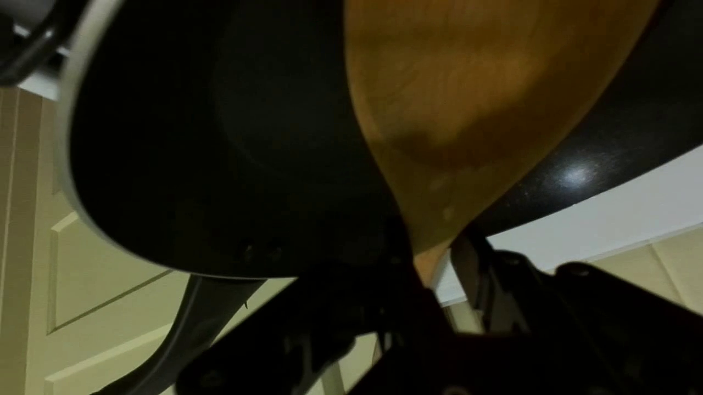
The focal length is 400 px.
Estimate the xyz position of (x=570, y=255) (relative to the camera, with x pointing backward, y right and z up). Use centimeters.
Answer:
(-29.6, 15.9, -4.1)

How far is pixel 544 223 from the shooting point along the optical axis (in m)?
0.293

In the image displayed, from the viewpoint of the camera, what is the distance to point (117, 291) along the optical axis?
0.809 meters

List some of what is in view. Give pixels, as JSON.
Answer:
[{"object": "blade", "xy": [467, 98]}]

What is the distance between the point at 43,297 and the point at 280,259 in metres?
1.017

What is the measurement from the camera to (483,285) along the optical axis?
0.133m

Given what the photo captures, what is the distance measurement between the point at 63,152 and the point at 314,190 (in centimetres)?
14.3

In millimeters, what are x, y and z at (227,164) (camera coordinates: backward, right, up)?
(-170, -53, 15)

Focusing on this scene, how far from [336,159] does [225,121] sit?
0.063 metres

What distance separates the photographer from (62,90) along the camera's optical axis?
0.231ft

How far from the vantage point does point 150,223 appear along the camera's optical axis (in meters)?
0.138

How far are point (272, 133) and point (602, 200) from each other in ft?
0.812

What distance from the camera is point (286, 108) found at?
16.2cm

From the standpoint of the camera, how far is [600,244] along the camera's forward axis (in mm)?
297

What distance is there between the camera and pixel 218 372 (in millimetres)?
82

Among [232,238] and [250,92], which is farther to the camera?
[232,238]

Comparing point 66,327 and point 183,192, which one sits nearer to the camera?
point 183,192
